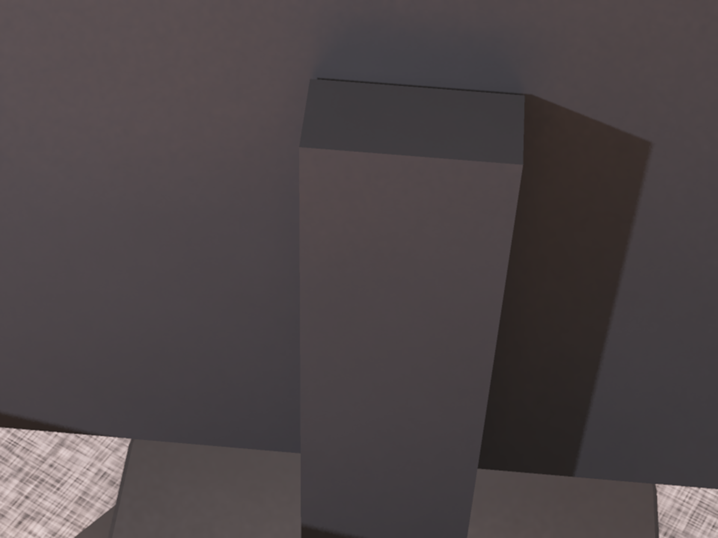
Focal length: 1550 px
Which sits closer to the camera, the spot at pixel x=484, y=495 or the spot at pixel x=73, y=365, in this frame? The spot at pixel x=73, y=365
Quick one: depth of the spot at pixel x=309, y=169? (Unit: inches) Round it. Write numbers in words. Fifteen inches
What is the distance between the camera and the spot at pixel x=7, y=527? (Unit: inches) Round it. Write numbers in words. Twenty-five inches
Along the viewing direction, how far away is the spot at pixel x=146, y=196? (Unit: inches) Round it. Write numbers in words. Seventeen inches
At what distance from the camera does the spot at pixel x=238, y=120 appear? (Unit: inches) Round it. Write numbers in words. Sixteen inches
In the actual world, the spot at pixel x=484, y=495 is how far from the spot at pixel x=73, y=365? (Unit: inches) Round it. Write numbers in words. Eight inches
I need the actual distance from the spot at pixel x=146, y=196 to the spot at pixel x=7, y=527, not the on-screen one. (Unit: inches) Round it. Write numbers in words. Ten inches
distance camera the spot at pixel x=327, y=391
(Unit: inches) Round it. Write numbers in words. Eighteen inches
